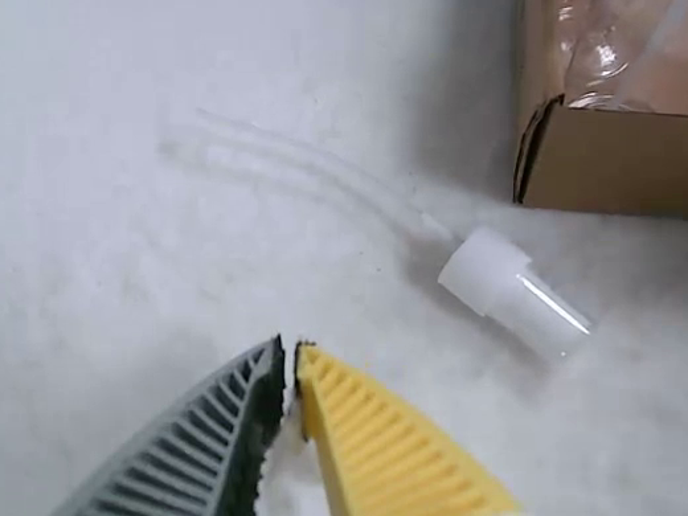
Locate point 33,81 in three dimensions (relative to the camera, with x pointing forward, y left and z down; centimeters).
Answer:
(23.7, 12.6, -7.2)

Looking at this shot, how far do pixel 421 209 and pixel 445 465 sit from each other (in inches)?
4.54

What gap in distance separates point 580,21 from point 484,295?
11.4 cm

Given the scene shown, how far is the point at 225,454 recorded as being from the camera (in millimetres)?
93

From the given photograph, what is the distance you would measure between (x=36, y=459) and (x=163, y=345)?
0.154 feet

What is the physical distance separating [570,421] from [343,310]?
0.231 ft

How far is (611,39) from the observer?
21.5 cm

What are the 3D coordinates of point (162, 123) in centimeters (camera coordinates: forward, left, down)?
(22.2, 6.9, -5.1)

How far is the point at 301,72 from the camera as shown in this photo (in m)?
0.228

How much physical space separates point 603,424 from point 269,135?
141 mm

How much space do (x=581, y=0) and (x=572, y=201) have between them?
0.085 metres

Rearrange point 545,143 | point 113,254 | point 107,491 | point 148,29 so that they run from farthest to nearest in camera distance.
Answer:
point 148,29 → point 113,254 → point 545,143 → point 107,491

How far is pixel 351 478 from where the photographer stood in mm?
92

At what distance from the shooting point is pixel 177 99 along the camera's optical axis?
8.93 inches

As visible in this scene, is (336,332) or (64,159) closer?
(336,332)

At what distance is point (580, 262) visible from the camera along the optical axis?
0.610 feet

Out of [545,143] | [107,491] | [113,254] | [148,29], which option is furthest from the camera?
[148,29]

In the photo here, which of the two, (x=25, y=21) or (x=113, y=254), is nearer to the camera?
(x=113, y=254)

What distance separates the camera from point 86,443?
173mm

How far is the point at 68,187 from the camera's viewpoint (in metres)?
0.213

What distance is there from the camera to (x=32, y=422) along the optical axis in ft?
0.580

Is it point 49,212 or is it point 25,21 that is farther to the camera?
point 25,21

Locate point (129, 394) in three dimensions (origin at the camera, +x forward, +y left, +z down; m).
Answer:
(0.178, 0.064, 0.041)
